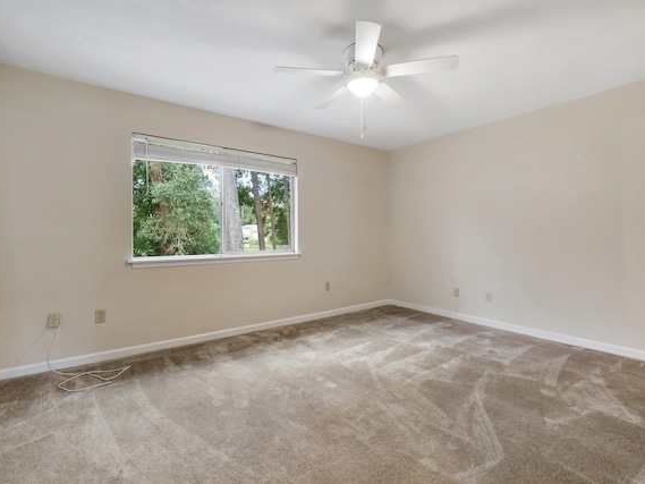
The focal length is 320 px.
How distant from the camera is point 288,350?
3000 mm

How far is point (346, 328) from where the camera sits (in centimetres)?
371

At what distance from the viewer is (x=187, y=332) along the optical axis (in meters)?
3.21

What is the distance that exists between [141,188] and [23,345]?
1550 millimetres

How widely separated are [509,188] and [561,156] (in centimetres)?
56

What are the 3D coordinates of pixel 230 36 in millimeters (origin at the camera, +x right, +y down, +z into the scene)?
(-600, -1349, 2095)

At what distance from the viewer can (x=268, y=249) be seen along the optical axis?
153 inches

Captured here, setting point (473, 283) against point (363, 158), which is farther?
point (363, 158)

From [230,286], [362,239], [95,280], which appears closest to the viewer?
[95,280]

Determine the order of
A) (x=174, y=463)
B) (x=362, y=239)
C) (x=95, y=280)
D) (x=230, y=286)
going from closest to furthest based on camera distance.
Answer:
1. (x=174, y=463)
2. (x=95, y=280)
3. (x=230, y=286)
4. (x=362, y=239)

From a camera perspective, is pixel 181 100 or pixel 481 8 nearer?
pixel 481 8

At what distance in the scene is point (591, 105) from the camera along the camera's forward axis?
2.90 m

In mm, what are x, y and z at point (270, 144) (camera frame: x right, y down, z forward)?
(-613, -1156, 3764)

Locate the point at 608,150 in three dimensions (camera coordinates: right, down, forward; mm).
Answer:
(2627, -843, 2816)

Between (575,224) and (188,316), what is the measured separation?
12.9ft

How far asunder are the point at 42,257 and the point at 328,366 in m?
2.46

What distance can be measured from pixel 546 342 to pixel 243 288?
321 cm

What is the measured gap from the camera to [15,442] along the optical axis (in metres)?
1.72

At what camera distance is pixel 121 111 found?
2.90 m

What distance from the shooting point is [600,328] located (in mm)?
2873

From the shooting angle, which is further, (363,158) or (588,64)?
(363,158)

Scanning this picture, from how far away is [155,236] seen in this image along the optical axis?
3.19 meters

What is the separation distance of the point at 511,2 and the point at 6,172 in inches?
144
